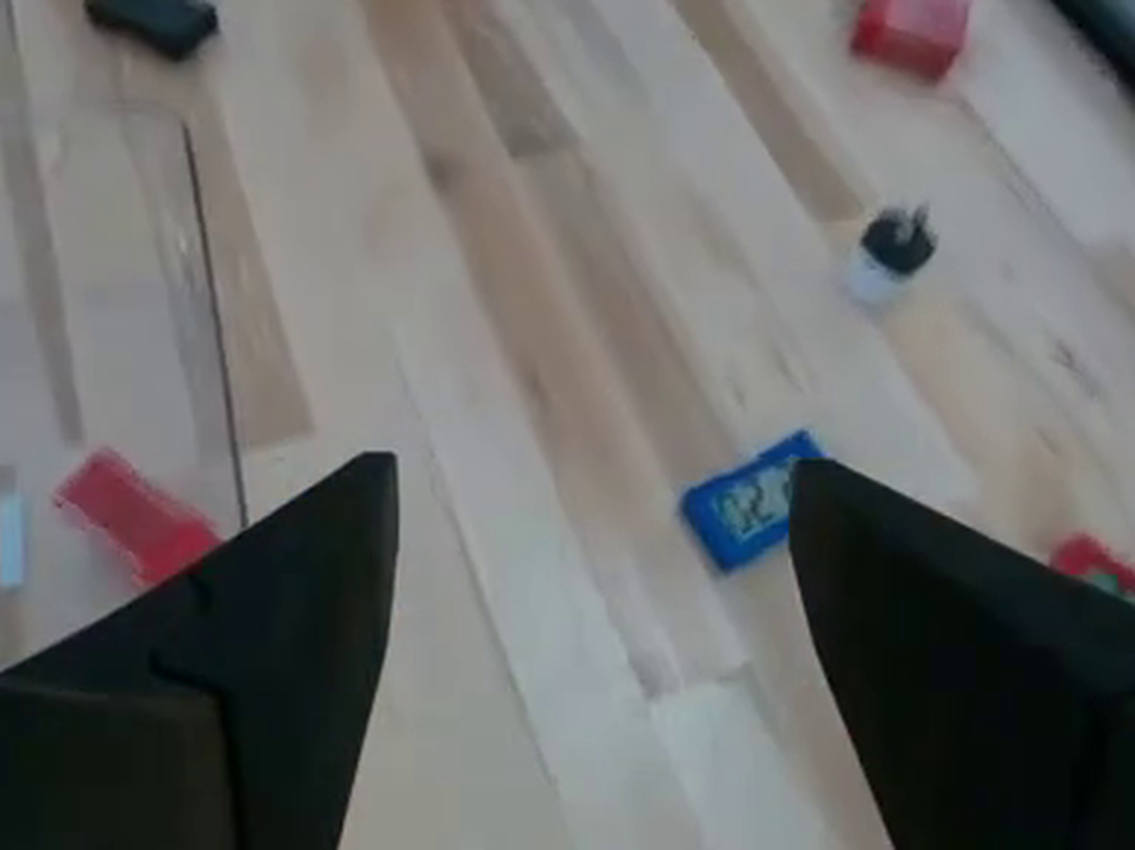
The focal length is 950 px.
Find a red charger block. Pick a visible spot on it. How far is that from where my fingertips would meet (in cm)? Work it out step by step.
Where the fingertips would meet: pixel (598, 497), depth ≈ 10.9 cm
Red charger block: pixel (913, 16), depth ≈ 52.9 cm
Ahead = object depth - fingertip depth = 52.9 - 10.9 = 42.0 cm
Right of the fingertips ≈ 21.8 cm
Down from the fingertips ≈ -19.7 cm
Distance = sqrt(ahead^2 + right^2 + down^2) = sqrt(42.0^2 + 21.8^2 + (-19.7)^2) = 51.3 cm
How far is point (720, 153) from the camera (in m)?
0.50
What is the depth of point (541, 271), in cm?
45.3
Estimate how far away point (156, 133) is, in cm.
47.8
